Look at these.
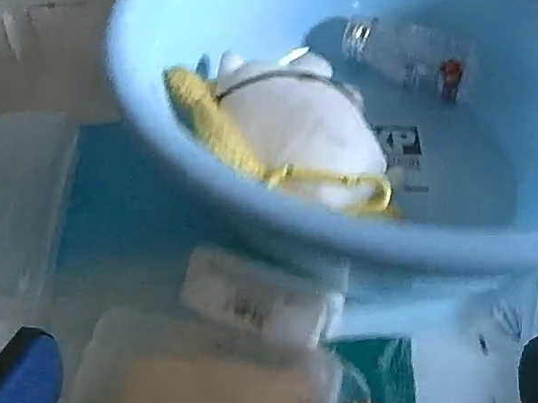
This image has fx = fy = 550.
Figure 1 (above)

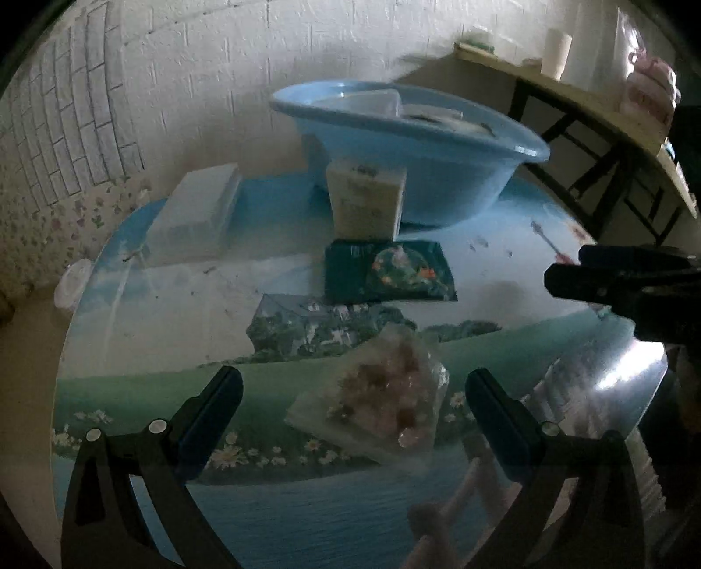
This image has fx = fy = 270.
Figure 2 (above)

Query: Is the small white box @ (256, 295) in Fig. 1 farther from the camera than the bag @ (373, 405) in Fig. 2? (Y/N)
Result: Y
